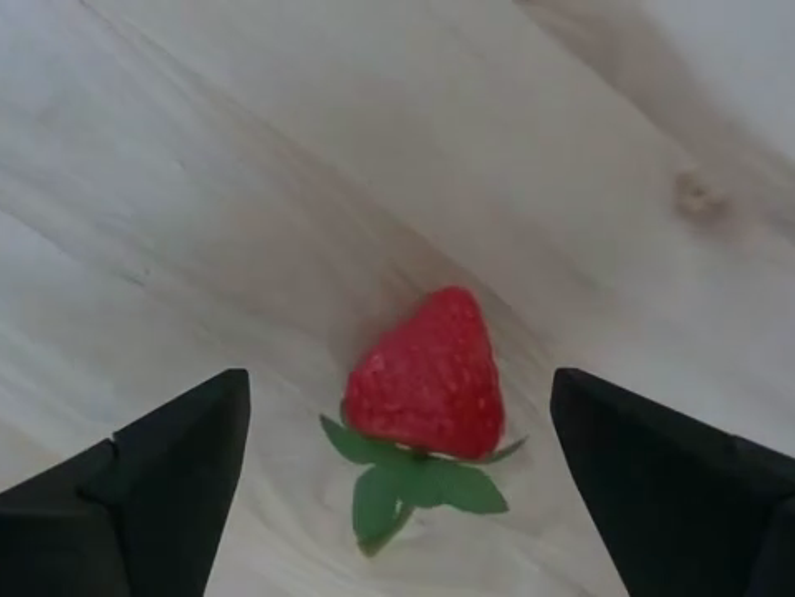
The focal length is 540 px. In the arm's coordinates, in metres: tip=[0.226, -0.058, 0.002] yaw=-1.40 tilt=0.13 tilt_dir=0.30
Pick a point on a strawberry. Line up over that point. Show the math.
Strawberry: at (426, 380)
Going straight down, the gripper lands at: (406, 397)
Offset right in the picture ≈ 0.003 m
Offset up in the picture ≈ 0.007 m
Picture right, in the arm's axes = (cos(yaw), sin(yaw)) = (cos(-1.40), sin(-1.40)) = (0.170, -0.985)
Picture up, in the arm's axes = (-sin(yaw), cos(yaw)) = (0.985, 0.170)
Move = offset right · picture right + offset up · picture up = 0.003 · (0.170, -0.985) + 0.007 · (0.985, 0.170) = (0.007, -0.002) m
Goal = tip + move = (0.226, -0.058) + (0.007, -0.002) = (0.233, -0.060) m
Length of the move = √(0.007² + (-0.002)²) = 0.007 m
Already lined up (within 0.02 m)? 0.007 < 0.02, so yes
